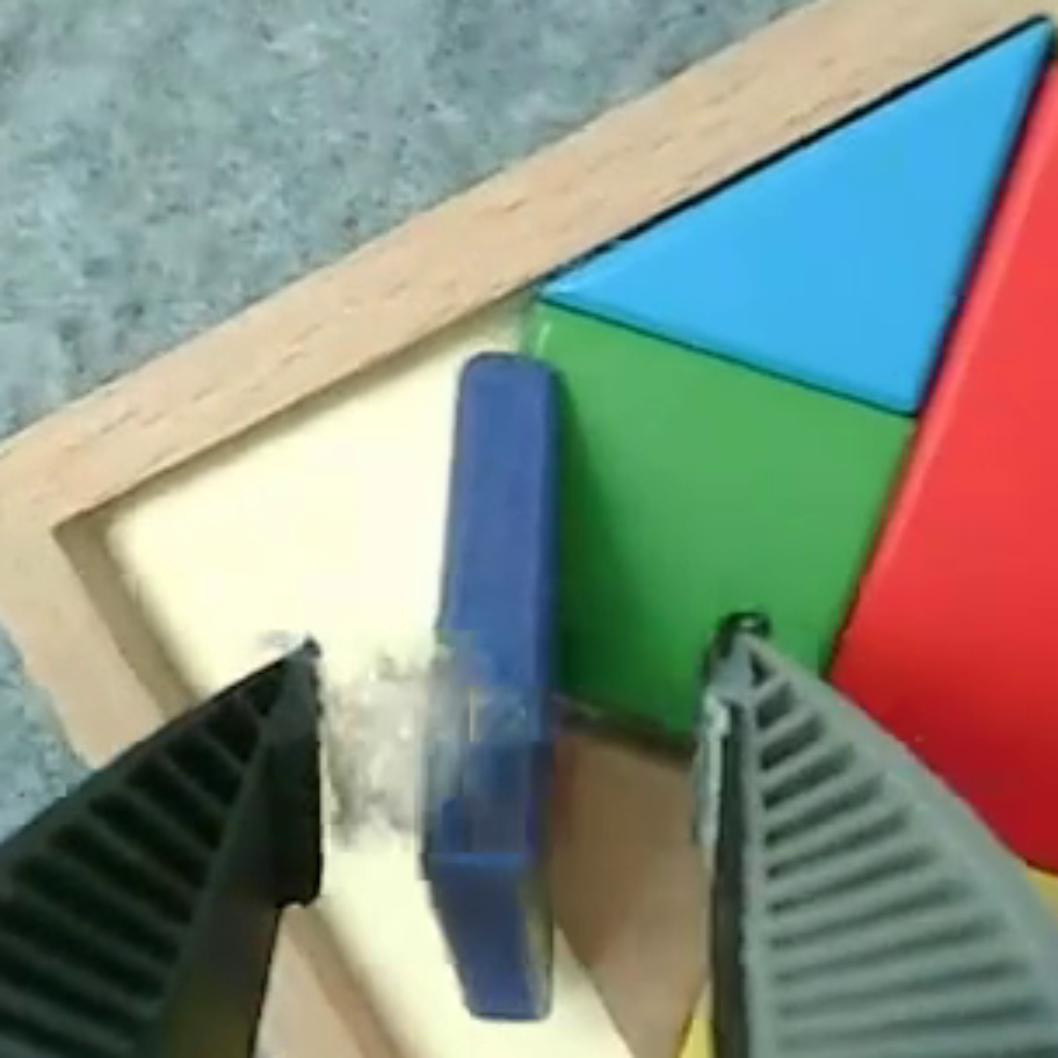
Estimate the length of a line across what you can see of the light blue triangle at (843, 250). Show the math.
Real size ≈ 2.4 cm
Opposite edges: (789, 150), (921, 395)
Size in the image = √((921 - 789)² + (395 - 150)²) = 278 px
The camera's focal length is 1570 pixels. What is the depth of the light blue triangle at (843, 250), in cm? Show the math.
Depth = focal length × real size / size in the image = 1570 × 2.4 / 278 = 13.6 cm
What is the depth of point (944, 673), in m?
0.142
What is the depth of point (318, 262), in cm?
15.2
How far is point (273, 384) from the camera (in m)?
0.146
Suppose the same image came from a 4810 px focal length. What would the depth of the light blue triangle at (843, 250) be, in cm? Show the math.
Depth = focal length × real size / size in the image = 4810 × 2.4 / 278 = 41.5 cm
